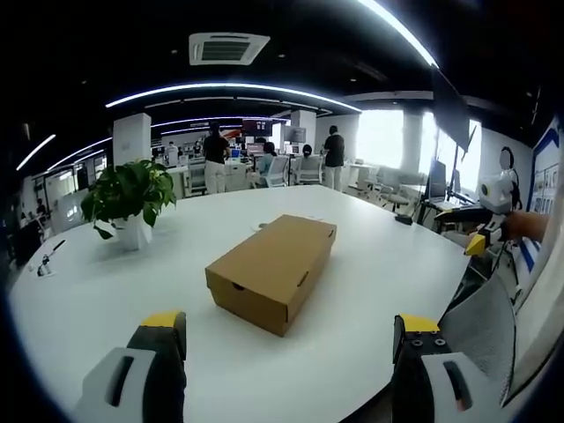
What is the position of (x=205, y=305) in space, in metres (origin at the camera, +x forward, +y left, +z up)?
(0.319, 0.169, -0.150)

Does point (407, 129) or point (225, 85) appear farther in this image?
point (407, 129)

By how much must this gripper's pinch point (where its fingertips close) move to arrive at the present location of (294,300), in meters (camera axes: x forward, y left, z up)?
(0.134, -0.008, -0.052)

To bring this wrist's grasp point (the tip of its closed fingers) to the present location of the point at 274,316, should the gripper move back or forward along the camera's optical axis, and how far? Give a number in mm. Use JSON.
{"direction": "forward", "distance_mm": 128}

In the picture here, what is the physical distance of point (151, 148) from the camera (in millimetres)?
4128

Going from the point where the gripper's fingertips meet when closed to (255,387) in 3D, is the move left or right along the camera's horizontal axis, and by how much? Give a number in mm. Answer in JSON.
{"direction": "left", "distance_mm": 47}

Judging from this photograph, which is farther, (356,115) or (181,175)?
(356,115)

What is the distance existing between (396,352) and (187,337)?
0.316m

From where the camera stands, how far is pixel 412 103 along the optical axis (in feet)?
9.864

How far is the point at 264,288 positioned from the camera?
25.5 centimetres

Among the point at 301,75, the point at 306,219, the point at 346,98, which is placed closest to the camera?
the point at 306,219

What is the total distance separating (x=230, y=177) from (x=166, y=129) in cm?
455.2

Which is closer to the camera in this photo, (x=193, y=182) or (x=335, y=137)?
(x=193, y=182)

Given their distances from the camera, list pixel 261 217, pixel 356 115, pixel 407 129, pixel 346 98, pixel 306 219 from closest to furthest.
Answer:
1. pixel 306 219
2. pixel 261 217
3. pixel 407 129
4. pixel 346 98
5. pixel 356 115

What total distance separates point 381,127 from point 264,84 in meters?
3.168

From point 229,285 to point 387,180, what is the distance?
3312mm

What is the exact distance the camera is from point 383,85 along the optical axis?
2.822 metres

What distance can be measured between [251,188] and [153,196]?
269.2 centimetres

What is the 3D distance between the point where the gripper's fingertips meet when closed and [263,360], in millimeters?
184

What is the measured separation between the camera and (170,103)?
338.7 cm

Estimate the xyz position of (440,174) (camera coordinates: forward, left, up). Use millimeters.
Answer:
(821, -905, 332)

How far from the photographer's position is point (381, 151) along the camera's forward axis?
420.7 centimetres

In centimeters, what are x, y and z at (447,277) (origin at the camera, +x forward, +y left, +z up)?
(39.6, -46.8, -14.2)

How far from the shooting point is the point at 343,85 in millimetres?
3369

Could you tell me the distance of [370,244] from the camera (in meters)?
0.571

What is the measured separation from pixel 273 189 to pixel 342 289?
0.949 meters

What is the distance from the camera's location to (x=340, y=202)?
3.270ft
